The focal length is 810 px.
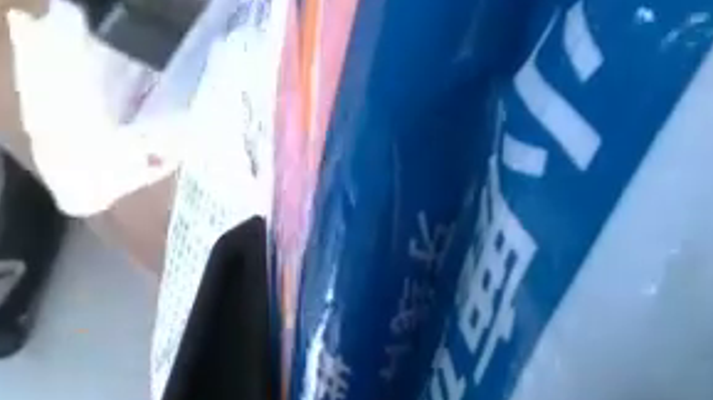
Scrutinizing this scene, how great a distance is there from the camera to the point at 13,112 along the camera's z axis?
0.784 m

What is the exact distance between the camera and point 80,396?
1708 millimetres

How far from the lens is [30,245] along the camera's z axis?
1.946m

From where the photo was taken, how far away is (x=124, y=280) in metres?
1.766

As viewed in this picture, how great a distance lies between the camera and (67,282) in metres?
1.916

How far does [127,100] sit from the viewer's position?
2.040 feet

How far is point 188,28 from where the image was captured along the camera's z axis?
1.778 feet

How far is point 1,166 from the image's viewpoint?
6.276 feet

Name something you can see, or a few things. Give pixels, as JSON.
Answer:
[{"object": "blue pouch", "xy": [568, 228]}]

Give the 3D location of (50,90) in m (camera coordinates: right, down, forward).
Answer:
(-0.224, -0.081, 0.581)
